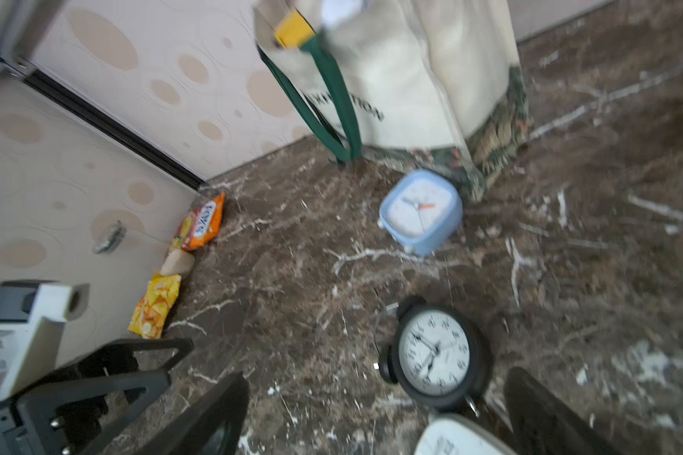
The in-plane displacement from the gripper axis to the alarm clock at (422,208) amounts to 57 mm right and 33 mm down.
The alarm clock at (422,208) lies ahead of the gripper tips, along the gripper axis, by 246 mm.
